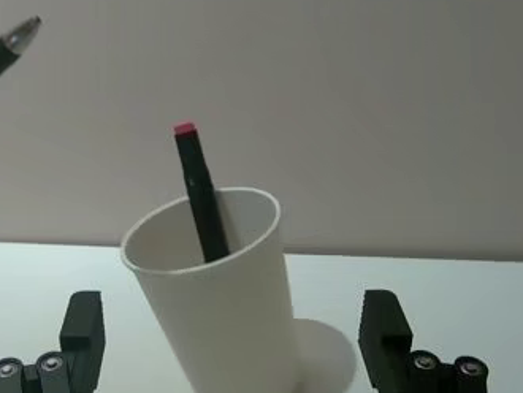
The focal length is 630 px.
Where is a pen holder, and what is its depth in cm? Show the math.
Location: (224, 312)
Endpoints: (167, 337), (286, 272)
Apparent size = √((286 − 167)² + (337 − 272)²) = 136 px
Physical size ≈ 7.2 cm
Distance from the camera = focal length × physical size / apparent size = 630 × 7.2 / 136 = 33.4 cm
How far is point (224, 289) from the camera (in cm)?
30.0
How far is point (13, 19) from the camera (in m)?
0.535
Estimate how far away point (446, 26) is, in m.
0.368
